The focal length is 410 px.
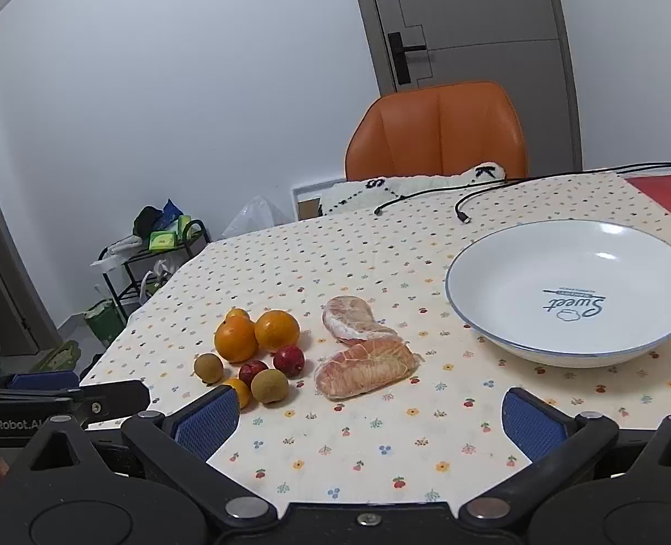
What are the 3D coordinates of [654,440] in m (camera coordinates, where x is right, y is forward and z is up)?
(0.066, 0.061, -0.034)

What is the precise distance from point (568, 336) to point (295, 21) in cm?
176.6

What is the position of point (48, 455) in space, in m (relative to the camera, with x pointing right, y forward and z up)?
(-0.063, 0.066, -0.038)

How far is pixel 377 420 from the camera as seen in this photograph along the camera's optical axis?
0.25 metres

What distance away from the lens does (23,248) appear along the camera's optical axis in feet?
7.46

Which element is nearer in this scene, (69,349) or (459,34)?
(459,34)

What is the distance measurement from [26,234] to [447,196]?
9.242 feet

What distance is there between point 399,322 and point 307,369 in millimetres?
88

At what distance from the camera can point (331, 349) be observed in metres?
0.34

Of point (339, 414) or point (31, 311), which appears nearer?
point (339, 414)

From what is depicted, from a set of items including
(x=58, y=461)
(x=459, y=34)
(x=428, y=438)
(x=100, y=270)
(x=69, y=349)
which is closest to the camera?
(x=58, y=461)

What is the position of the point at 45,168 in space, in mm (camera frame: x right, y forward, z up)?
(-1786, 2008, 649)

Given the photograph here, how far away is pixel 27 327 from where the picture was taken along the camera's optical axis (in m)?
2.33

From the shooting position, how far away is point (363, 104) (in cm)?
169.4

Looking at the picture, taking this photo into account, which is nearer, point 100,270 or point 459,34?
point 459,34

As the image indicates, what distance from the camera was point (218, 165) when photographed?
1.90 meters

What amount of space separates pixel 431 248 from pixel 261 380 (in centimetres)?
25.8

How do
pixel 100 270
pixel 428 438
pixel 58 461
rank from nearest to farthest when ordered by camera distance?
pixel 58 461 < pixel 428 438 < pixel 100 270

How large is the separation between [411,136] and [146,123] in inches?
58.25

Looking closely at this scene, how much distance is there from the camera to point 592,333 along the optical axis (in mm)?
255

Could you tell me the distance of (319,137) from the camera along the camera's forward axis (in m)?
1.79

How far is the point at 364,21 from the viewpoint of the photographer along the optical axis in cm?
151.4

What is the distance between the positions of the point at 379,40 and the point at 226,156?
34.71 inches
